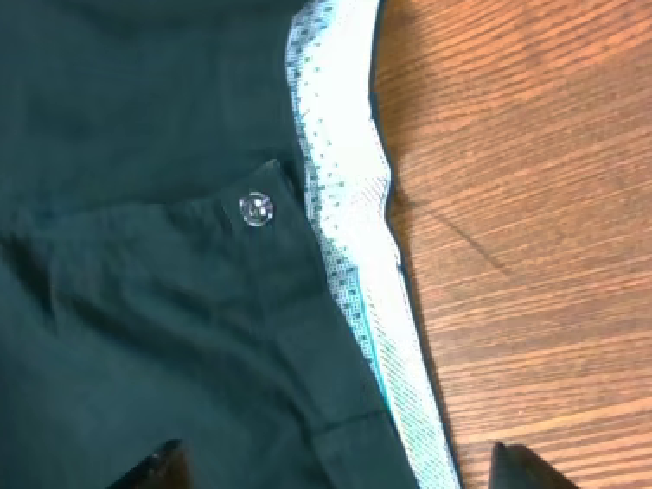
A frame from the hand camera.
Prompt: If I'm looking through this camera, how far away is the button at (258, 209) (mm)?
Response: Looks like 257 millimeters.

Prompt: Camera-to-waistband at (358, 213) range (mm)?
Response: The camera is 238 millimeters from the waistband at (358, 213).

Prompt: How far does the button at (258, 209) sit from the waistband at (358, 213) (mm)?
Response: roughly 48 millimeters

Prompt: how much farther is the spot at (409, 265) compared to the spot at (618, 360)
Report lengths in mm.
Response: Around 36 millimeters, I think.

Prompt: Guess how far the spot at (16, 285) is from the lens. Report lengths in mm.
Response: 331 millimeters or so.

